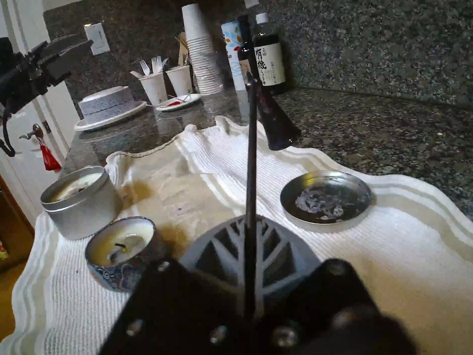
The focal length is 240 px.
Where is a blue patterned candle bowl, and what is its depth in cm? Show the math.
Pixel: (121, 249)
Edges: (95, 279), (153, 223)
Apparent size = √((153 − 95)² + (279 − 223)²) = 81 px
True size ≈ 6.1 cm
Distance = focal length × true size / apparent size = 240 × 6.1 / 81 = 18.1 cm
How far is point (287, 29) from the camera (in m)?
0.615
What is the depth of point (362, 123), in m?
0.377
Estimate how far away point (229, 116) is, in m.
0.560
